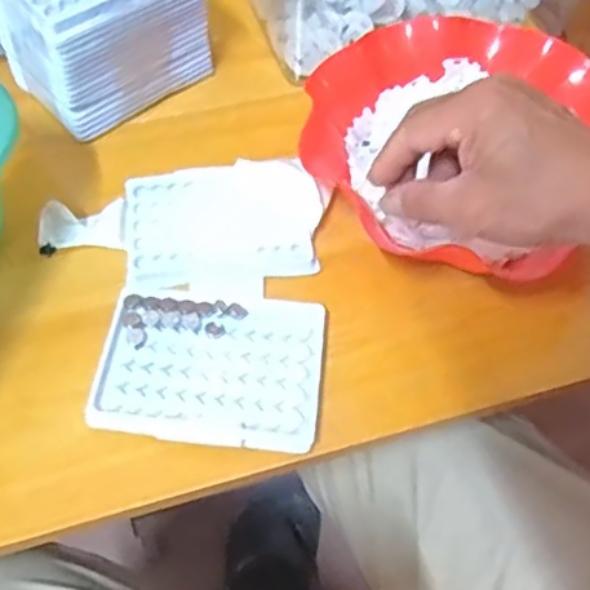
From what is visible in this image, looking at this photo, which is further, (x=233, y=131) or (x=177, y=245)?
(x=233, y=131)

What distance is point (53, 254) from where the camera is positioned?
1.667ft

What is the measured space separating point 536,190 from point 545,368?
0.533 feet

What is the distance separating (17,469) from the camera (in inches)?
17.19

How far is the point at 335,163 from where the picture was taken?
1.702 ft

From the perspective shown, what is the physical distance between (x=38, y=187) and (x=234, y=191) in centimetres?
14.4

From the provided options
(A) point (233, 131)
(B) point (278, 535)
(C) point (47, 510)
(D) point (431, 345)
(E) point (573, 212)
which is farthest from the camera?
(B) point (278, 535)

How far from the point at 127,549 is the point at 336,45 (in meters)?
0.602

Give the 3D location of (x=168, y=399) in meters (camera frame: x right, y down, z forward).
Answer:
(-0.074, 0.061, 0.437)

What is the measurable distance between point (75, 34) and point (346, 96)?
0.192m

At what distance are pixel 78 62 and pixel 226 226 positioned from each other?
15.3 centimetres

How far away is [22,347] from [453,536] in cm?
30.8

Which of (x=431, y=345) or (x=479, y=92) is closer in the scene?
(x=479, y=92)

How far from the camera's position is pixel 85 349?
480 mm

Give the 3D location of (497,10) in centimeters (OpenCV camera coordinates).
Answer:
(17.1, -24.1, 65.0)

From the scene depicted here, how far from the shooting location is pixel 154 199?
1.735 feet

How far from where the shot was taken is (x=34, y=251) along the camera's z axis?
1.671 feet

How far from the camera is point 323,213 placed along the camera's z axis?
0.513m

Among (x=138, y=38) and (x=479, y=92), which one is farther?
(x=138, y=38)

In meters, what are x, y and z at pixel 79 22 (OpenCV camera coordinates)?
(-0.144, -0.182, 0.498)

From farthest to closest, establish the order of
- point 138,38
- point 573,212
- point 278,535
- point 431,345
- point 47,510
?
point 278,535 > point 138,38 > point 431,345 > point 47,510 > point 573,212

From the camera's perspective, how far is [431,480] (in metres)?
0.523

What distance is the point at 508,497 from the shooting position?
19.71 inches
